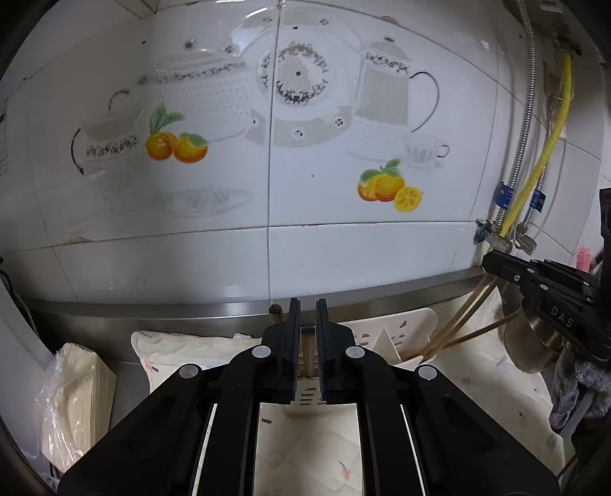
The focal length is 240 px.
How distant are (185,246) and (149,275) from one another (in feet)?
0.238

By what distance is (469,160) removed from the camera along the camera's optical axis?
0.272 metres

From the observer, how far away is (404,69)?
0.189 m

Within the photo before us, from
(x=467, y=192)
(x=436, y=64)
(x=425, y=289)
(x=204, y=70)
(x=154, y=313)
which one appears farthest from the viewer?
(x=425, y=289)

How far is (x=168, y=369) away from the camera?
0.882 feet

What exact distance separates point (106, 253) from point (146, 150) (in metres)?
0.146

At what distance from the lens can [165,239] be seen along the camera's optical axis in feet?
0.763

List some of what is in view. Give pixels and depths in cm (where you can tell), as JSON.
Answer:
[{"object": "grey knit glove", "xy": [564, 389]}, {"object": "white slotted plastic utensil holder", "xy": [393, 336], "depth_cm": 28.3}, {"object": "cream quilted cloth", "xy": [305, 450]}, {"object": "round steel cup", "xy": [534, 343]}]

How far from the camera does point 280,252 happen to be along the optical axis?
0.280 meters

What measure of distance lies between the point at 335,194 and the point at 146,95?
0.229 meters

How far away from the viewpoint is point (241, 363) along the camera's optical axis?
6.7 centimetres

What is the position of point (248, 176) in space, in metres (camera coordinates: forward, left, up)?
(0.222, 0.059, 0.070)

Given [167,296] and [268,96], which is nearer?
[268,96]

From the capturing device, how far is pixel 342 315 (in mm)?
327

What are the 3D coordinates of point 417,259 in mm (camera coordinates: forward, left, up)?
(349, -176, -20)

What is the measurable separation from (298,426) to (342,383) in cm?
27.7

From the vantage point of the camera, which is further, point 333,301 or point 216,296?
point 333,301

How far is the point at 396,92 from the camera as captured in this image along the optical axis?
20.3cm
